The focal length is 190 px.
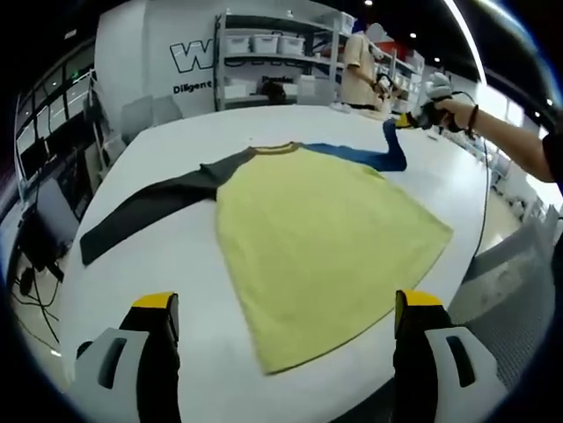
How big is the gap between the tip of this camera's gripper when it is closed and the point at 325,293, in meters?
0.08

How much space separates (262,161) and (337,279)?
0.953 feet

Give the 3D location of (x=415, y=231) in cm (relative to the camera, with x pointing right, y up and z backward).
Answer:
(21.5, -3.3, -25.3)

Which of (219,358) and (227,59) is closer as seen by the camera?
(219,358)

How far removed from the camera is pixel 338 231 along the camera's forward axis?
24.8 centimetres

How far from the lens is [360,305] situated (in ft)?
0.55

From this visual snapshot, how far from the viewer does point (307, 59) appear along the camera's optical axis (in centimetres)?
174.9

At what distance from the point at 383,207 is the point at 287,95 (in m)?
2.26

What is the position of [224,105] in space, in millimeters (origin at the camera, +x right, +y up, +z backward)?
(-662, 1149, -1721)

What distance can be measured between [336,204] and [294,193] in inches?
2.83

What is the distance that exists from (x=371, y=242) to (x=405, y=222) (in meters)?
0.10

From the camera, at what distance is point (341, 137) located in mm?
588

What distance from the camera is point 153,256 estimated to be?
196 millimetres

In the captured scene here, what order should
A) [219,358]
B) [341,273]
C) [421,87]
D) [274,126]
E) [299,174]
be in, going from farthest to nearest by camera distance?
1. [421,87]
2. [274,126]
3. [299,174]
4. [341,273]
5. [219,358]

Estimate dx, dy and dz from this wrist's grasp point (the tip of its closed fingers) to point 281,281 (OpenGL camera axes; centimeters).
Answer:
(-0.2, -2.4, -6.5)

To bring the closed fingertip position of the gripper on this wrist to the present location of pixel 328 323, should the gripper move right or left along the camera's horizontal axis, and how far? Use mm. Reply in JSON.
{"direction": "right", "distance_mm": 44}

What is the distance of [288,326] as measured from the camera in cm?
15.1

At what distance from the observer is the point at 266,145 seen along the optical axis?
1.567 ft

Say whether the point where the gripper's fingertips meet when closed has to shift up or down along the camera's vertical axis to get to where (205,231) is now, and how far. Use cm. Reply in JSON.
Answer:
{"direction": "up", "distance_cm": 2.3}

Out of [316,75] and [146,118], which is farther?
[316,75]

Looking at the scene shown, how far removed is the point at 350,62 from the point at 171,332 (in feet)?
5.43

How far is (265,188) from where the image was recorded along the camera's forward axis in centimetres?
31.6

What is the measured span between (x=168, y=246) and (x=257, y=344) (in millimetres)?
169

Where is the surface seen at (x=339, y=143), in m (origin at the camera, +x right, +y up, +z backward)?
(0.166, 0.210, -0.536)

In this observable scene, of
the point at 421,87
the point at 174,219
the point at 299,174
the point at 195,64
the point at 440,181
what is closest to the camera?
the point at 174,219

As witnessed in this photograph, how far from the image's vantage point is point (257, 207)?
0.28m

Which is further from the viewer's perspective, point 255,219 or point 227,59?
point 227,59
